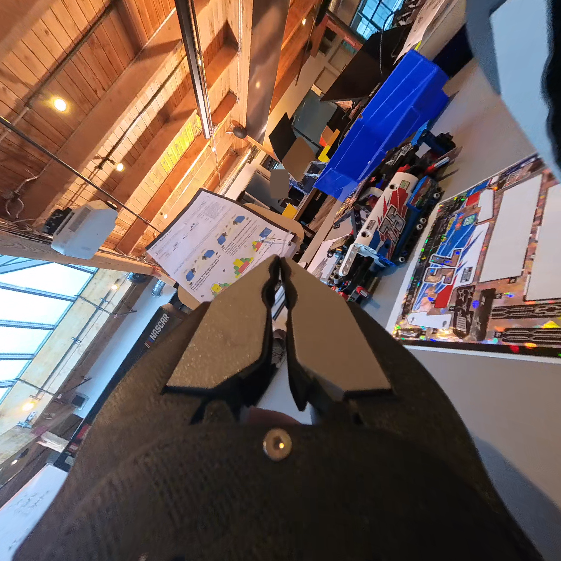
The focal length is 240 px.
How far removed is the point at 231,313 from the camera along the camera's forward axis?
3.54 inches

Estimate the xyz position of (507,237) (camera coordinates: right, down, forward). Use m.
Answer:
(0.145, -0.028, 0.151)

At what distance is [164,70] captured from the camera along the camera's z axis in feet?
11.51

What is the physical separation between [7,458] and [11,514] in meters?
4.21

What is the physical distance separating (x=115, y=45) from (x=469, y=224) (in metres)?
4.26

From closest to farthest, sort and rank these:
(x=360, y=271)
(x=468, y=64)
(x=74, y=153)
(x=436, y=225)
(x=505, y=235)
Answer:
(x=505, y=235)
(x=436, y=225)
(x=360, y=271)
(x=468, y=64)
(x=74, y=153)

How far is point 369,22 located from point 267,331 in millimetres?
7425

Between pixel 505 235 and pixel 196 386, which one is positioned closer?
pixel 196 386

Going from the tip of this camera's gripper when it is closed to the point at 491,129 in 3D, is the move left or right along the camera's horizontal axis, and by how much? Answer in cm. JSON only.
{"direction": "right", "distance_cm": 21.1}

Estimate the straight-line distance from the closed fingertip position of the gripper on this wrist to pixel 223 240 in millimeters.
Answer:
542

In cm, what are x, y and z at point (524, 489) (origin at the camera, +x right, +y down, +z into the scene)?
(8.9, 7.6, 8.6)

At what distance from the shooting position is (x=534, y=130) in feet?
0.41

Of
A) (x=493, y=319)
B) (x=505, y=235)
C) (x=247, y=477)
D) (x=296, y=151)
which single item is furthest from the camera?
(x=296, y=151)

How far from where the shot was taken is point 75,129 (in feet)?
9.44

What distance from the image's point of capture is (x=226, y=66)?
4526mm

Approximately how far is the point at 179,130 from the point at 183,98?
0.61 meters

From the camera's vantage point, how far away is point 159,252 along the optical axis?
2.454ft

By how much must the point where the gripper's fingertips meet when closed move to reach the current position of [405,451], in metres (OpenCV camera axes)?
(0.026, 0.051, -0.103)

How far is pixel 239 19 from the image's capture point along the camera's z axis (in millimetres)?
4091

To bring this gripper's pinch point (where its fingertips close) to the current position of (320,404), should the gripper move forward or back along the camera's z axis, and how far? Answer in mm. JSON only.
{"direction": "back", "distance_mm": 82}

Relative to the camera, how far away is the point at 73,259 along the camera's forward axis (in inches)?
128.96

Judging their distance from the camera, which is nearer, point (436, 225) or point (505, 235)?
point (505, 235)

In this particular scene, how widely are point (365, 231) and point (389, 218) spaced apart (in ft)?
0.09

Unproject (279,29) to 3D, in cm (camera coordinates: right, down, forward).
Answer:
(-1.7, -422.5, 395.9)

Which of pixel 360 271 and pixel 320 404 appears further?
pixel 360 271

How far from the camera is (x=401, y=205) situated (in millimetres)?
247

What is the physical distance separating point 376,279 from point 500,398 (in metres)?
0.17
